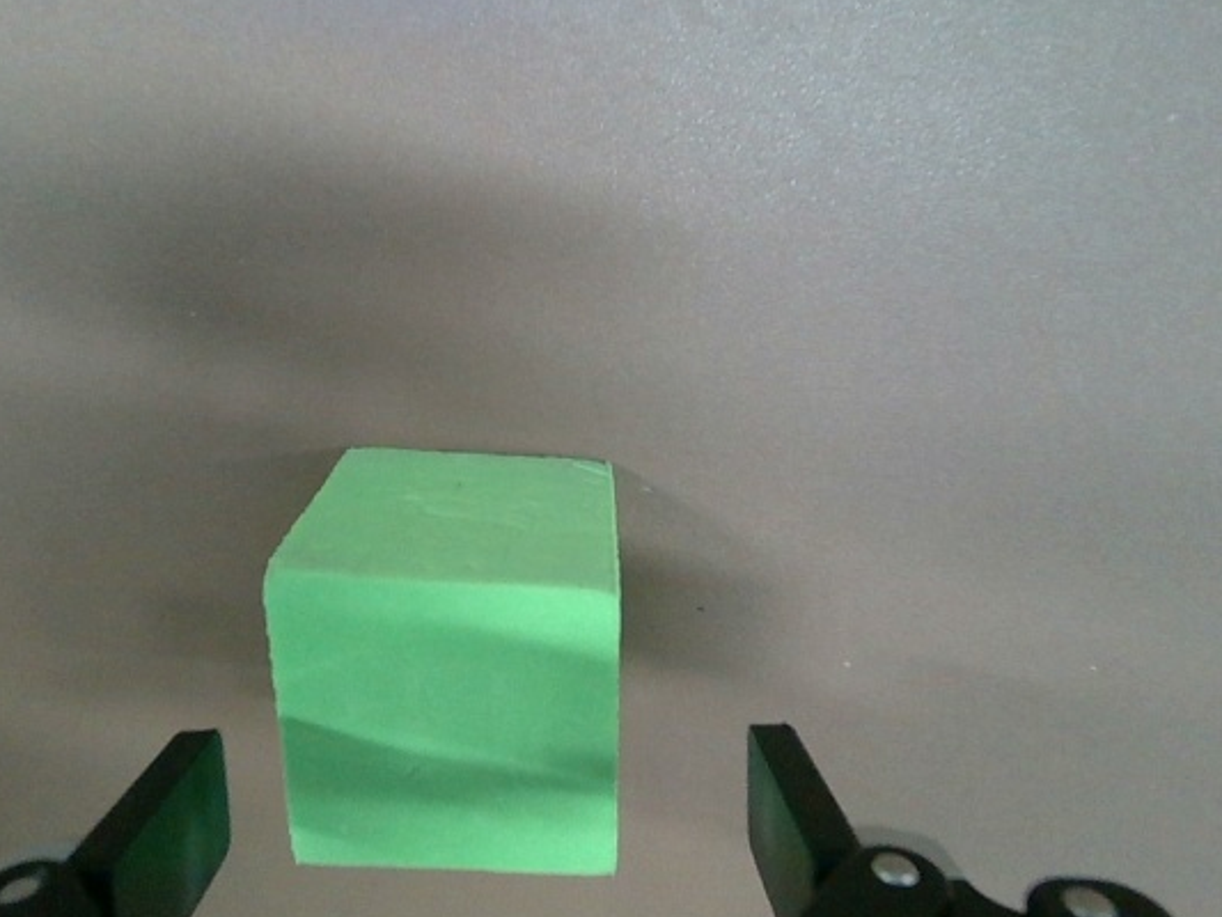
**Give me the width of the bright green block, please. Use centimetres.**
5.7 centimetres.

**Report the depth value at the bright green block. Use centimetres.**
14.3 centimetres.

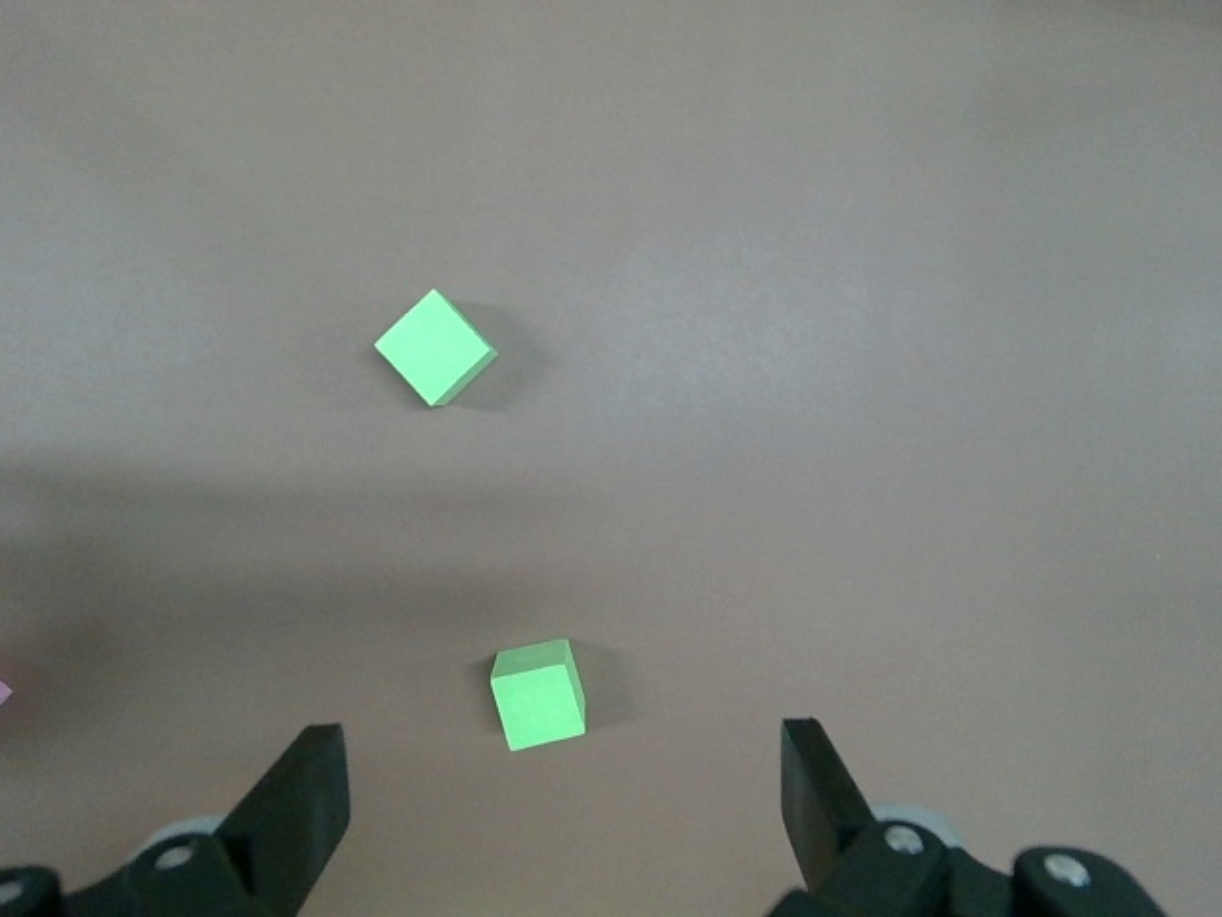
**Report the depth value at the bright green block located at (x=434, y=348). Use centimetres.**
53.1 centimetres.

